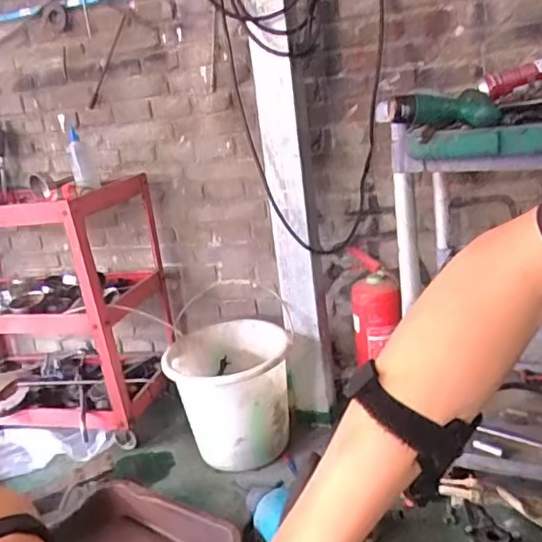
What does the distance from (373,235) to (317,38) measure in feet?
1.896

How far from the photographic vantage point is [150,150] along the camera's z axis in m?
1.854

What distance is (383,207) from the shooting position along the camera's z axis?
170.6cm

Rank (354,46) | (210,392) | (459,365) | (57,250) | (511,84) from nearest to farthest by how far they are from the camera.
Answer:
(459,365) < (511,84) < (210,392) < (354,46) < (57,250)

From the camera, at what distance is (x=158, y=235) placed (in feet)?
6.242

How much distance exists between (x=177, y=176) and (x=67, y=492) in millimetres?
985

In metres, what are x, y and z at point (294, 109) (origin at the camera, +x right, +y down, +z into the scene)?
(0.062, -0.426, 1.521)

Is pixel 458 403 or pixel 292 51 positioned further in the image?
pixel 292 51

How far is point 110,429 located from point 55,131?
3.284 feet

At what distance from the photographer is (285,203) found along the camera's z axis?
153.7 centimetres

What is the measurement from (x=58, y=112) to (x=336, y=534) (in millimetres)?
1852

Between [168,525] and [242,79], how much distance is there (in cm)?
124.0

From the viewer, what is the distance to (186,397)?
1494 mm

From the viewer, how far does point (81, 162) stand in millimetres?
1641

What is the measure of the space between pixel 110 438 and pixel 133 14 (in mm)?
1305

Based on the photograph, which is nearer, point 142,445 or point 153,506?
point 153,506

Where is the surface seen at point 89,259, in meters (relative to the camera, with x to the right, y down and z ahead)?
(-0.477, -0.030, 1.513)

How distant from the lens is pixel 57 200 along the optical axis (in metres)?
1.504

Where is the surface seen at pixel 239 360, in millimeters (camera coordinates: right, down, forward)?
(-92, 260, 1684)

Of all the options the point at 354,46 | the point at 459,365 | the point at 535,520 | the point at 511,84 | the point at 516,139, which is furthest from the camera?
the point at 354,46

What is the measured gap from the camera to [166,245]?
1924 millimetres

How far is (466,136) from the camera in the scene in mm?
1020
